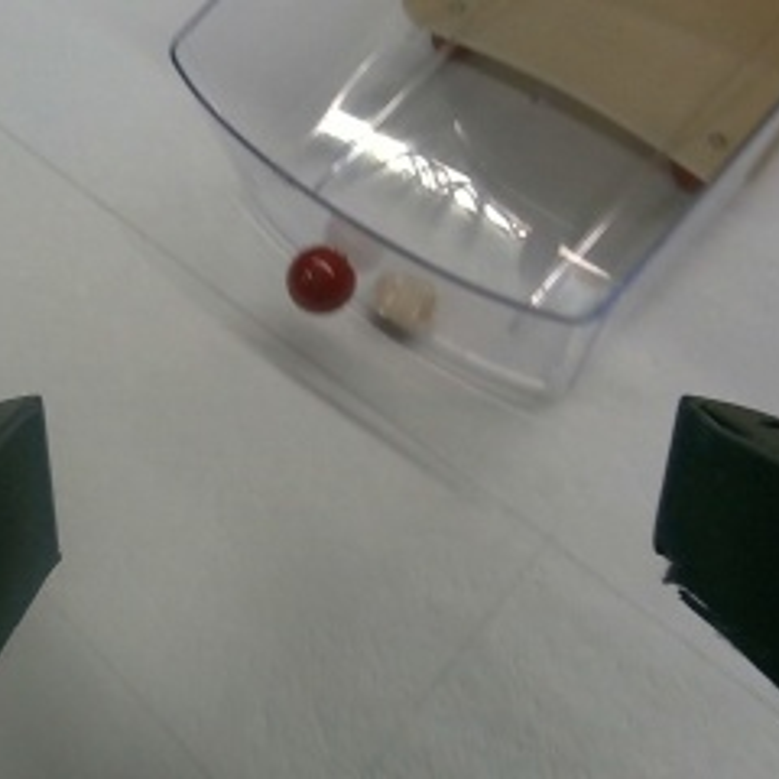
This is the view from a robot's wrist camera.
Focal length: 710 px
the small red ball at (319,271) how wide
Use cm.
Answer: 1.7
How far into the scene is the small red ball at (319,271), counting from the camera (cm)?
Answer: 17.1
